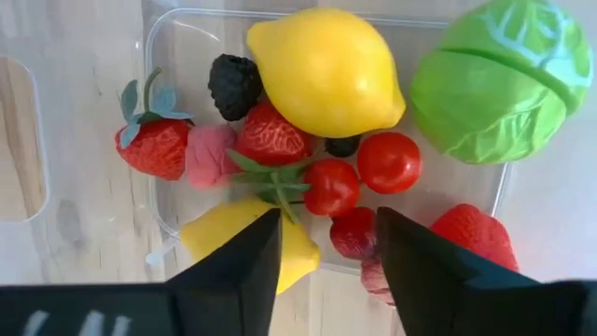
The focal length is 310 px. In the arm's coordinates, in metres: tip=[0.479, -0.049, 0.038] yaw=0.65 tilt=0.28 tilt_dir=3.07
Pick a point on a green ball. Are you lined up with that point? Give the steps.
Green ball: pixel (499, 85)
Where the gripper would land: (336, 210)
Error right in the image ≈ 0.049 m
Error up in the image ≈ 0.046 m
Image right, in the arm's axes = (cos(yaw), sin(yaw)) = (cos(0.65), sin(0.65)) = (0.796, 0.605)
Image up, in the arm's axes = (-sin(yaw), cos(yaw)) = (-0.605, 0.796)
Move = error right * image right + error up * image up = 0.049 * (0.796, 0.605) + 0.046 * (-0.605, 0.796) = (0.011, 0.066) m
Goal = tip + move = (0.479, -0.049) + (0.011, 0.066) = (0.490, 0.017) m
Distance to move = sqrt(0.011^2 + 0.066^2) = 0.067 m
Lined up (within 0.02 m)? 0.067 >= 0.02, so no
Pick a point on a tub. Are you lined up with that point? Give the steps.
Tub: pixel (154, 56)
Where the gripper would land: (336, 210)
Error right in the image ≈ -0.093 m
Error up in the image ≈ 0.066 m
Image right, in the arm's axes = (cos(yaw), sin(yaw)) = (cos(0.65), sin(0.65)) = (0.796, 0.605)
Image up, in the arm's axes = (-sin(yaw), cos(yaw)) = (-0.605, 0.796)
Move = error right * image right + error up * image up = -0.093 * (0.796, 0.605) + 0.066 * (-0.605, 0.796) = (-0.114, -0.004) m
Goal = tip + move = (0.479, -0.049) + (-0.114, -0.004) = (0.365, -0.053) m
Distance to move = sqrt((-0.114)^2 + (-0.004)^2) = 0.114 m
Lined up (within 0.02 m)? 0.114 >= 0.02, so no
